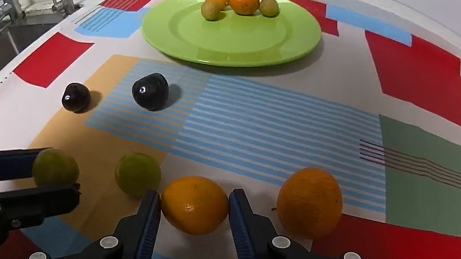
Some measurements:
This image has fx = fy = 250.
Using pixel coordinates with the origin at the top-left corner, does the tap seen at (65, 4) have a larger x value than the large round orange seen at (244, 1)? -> no
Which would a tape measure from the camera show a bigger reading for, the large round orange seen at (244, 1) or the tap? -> the tap
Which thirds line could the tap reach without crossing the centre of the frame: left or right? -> left
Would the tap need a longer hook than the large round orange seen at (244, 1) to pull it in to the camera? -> yes
